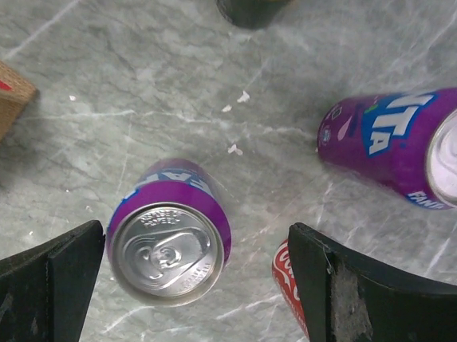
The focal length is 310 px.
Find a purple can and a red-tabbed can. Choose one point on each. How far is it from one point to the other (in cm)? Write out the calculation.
Purple can: at (168, 242), depth: about 14.6 cm
Red-tabbed can: at (282, 269), depth: about 24.6 cm
Gap across the image: about 8.6 cm
Depth gap = 24.6 - 14.6 = 10.0 cm
Distance = sqrt(gap across the image^2 + depth gap^2) = sqrt(8.6^2 + 10.0^2) = 13.2 cm
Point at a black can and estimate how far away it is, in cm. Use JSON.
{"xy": [245, 13], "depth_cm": 20.1}
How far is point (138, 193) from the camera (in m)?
0.15
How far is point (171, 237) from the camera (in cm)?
14.6
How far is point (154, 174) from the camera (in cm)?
17.7
